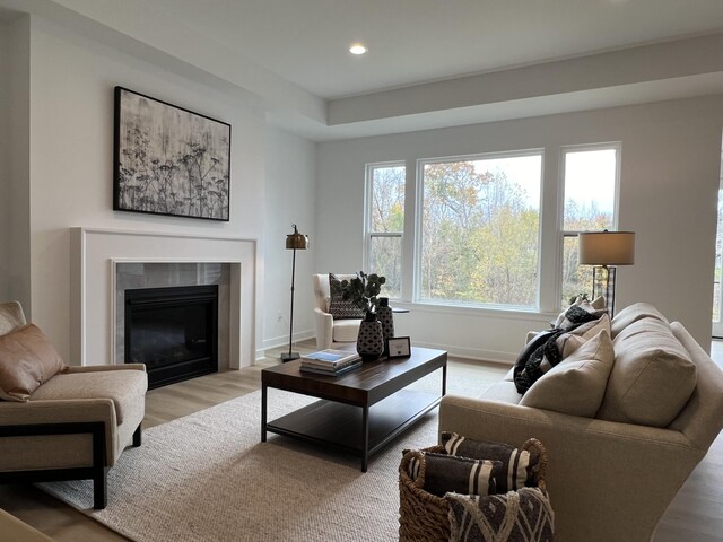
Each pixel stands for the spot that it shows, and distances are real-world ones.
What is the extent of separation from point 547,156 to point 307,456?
3.91m

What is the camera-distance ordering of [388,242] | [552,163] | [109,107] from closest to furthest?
1. [109,107]
2. [552,163]
3. [388,242]

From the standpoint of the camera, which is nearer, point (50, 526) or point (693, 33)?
point (50, 526)

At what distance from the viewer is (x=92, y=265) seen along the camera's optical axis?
3242 mm

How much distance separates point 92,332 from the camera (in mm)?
3279

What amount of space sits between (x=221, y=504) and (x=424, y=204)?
13.9ft

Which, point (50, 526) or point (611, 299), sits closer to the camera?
point (50, 526)

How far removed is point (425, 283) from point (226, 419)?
315cm

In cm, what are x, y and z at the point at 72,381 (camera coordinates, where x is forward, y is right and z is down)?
(236, -149, 57)

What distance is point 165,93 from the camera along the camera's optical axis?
381 cm

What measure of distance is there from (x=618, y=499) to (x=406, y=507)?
719mm

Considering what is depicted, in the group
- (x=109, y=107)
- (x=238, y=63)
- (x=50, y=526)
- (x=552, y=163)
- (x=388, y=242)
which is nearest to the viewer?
(x=50, y=526)

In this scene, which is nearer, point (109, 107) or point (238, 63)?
point (109, 107)

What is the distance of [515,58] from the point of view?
13.4 ft

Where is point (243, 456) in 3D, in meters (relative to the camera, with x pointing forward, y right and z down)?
(2.63, -0.68, 1.07)

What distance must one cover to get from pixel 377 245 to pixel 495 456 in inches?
177

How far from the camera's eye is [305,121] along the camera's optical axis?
514 cm

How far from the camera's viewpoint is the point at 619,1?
3143 millimetres

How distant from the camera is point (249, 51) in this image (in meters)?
4.03

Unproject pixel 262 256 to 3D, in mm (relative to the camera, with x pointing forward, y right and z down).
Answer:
(4836, -1046, -149)

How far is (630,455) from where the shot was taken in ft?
4.97

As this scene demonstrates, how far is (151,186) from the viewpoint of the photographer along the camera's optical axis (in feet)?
12.1

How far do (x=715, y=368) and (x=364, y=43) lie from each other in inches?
133
